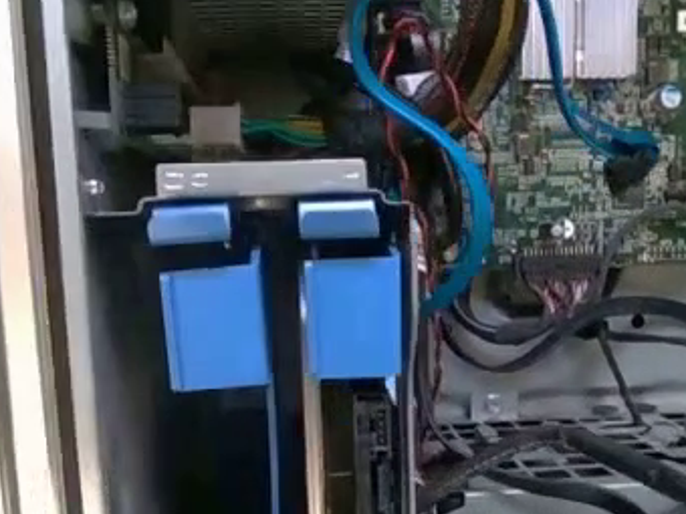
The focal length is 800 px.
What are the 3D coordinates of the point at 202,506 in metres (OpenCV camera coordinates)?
(-0.051, 0.092, 0.284)

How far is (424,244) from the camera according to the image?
245 millimetres

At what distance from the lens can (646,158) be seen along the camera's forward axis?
1.030 feet

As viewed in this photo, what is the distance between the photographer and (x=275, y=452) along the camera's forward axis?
0.210m

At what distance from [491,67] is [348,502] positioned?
0.141 meters

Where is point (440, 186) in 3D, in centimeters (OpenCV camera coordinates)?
(3.0, -2.1, 25.1)

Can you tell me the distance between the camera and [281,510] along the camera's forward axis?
0.709 feet

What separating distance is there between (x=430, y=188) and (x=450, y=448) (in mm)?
94

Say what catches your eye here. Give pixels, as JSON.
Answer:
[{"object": "blue data cable", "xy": [477, 216]}]

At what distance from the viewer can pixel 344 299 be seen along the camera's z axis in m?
0.173

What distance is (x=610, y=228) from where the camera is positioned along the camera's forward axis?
0.318m

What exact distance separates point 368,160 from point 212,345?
107mm

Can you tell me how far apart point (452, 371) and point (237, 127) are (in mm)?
151

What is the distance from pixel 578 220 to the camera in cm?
31.7

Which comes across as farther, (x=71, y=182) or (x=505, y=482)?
(x=505, y=482)

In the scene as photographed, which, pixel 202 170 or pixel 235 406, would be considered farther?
pixel 235 406

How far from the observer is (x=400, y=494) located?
183 mm

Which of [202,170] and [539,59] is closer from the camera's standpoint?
[202,170]
